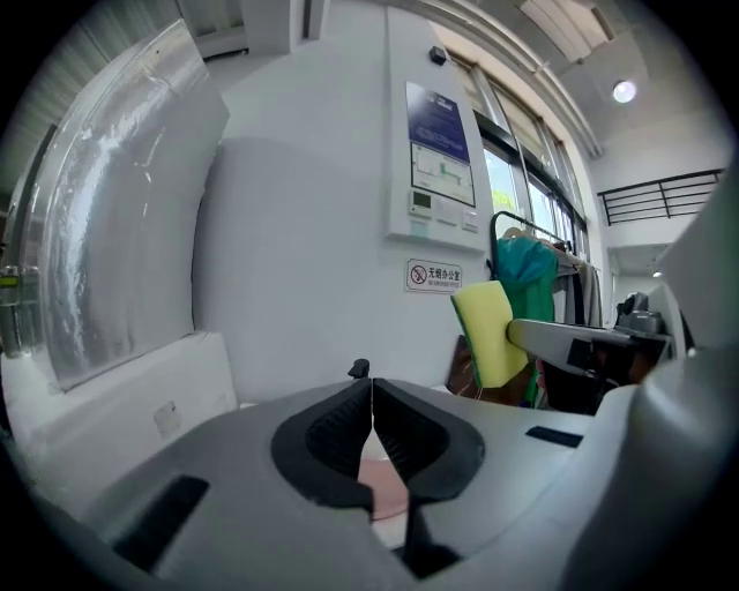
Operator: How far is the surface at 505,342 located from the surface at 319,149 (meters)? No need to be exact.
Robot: 0.72m.
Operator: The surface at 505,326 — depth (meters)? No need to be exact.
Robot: 0.14m.
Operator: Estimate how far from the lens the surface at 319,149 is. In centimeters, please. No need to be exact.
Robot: 49cm.
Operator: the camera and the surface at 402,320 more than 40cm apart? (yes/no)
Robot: Yes.
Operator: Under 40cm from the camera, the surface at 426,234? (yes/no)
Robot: No.
